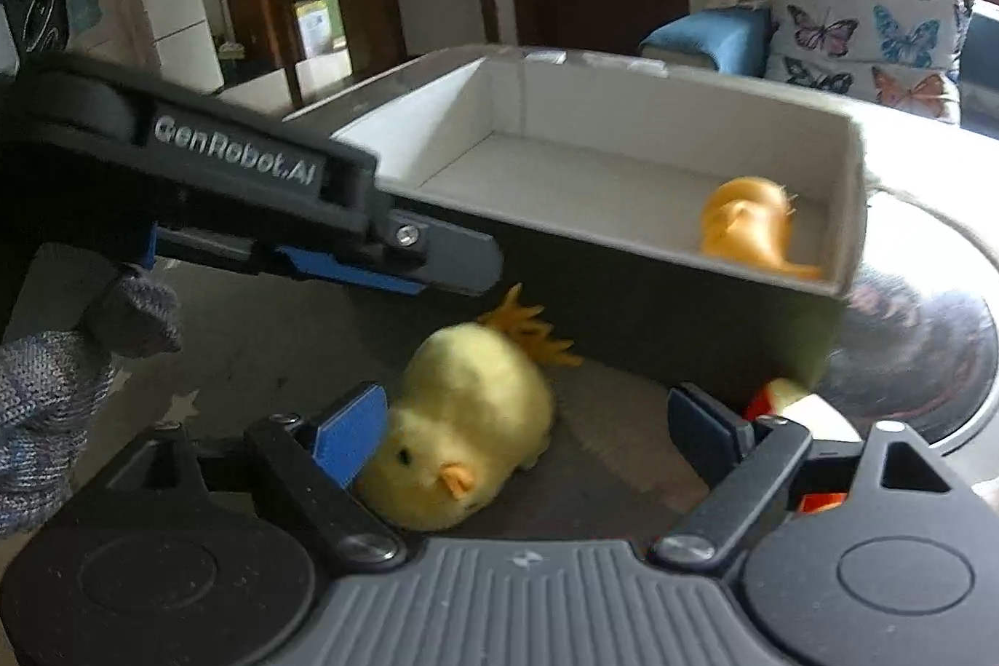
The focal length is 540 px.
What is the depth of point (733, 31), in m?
1.269
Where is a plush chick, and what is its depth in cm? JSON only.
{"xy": [472, 410], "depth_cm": 16.1}
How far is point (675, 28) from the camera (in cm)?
125.6
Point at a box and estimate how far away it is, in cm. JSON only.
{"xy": [589, 161], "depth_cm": 38.3}
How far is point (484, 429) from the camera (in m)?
0.161
